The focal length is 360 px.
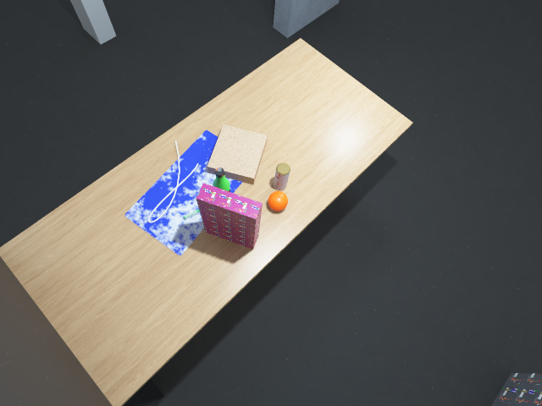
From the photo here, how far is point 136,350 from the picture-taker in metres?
1.16

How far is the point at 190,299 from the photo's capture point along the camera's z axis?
4.062 ft

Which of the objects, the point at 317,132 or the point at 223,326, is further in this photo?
the point at 223,326

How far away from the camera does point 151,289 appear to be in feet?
4.08

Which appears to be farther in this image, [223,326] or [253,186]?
[223,326]

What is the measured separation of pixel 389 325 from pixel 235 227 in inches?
47.64

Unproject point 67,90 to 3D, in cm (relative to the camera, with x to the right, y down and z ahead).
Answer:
(-137.0, -75.5, 241.3)

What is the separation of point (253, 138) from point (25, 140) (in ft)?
5.42

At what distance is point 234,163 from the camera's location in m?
1.41

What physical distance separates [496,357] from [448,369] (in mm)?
282

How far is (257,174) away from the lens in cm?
145.9

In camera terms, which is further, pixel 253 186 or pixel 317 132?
pixel 317 132

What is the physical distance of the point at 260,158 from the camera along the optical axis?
4.695 feet

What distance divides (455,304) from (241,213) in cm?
155.2

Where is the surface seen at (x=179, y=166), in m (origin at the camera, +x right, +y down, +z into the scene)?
(-0.369, -0.148, 1.442)

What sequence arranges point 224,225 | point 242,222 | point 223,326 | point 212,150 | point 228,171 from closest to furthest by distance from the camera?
point 242,222 → point 224,225 → point 228,171 → point 212,150 → point 223,326

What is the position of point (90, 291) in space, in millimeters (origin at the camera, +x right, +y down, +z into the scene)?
(-618, 303, 1227)

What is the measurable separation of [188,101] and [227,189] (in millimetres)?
1403

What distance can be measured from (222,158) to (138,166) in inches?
13.42

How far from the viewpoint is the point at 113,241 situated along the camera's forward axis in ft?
4.28

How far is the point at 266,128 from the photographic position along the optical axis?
1556 mm

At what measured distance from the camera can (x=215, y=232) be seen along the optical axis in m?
1.30

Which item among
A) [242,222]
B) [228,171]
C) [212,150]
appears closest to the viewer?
[242,222]
